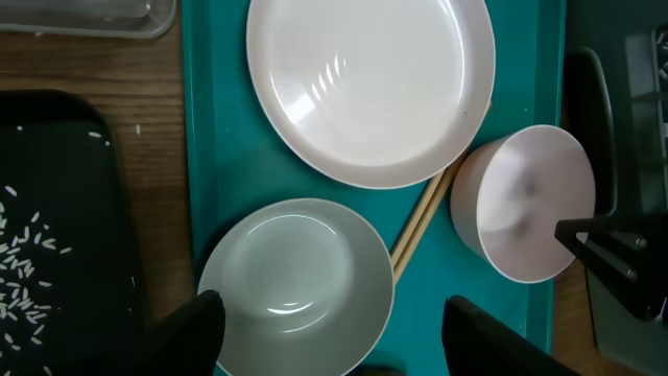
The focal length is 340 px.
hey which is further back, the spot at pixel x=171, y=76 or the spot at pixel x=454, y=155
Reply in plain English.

Of the spot at pixel x=171, y=76 and the spot at pixel x=454, y=155, the one with the larger depth is the spot at pixel x=454, y=155.

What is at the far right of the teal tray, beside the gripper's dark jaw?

A pink bowl

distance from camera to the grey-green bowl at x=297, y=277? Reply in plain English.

Measured from the camera, the grey-green bowl at x=297, y=277 is 0.244 metres away.

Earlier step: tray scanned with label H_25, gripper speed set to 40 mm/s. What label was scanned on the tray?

The tray's scanned label was H_25.

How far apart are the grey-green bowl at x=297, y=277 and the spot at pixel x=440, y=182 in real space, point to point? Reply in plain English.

The segment joining the grey-green bowl at x=297, y=277 and the spot at pixel x=440, y=182 has a length of 0.135 metres.

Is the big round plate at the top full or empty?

Empty

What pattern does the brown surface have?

The brown surface has a wood grain pattern.

